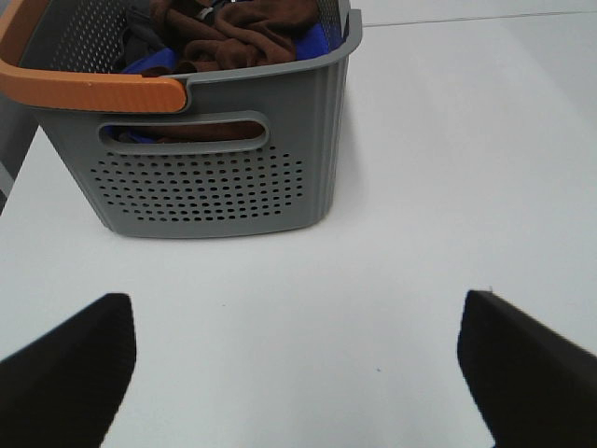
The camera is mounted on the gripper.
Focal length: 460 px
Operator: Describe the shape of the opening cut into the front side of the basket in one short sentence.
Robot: It is a long, horizontal slot with rounded ends.
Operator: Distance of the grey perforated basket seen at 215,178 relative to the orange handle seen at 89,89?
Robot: 11 cm
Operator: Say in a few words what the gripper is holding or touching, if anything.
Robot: Nothing
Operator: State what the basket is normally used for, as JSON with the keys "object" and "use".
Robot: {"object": "basket", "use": "storing and carrying items"}
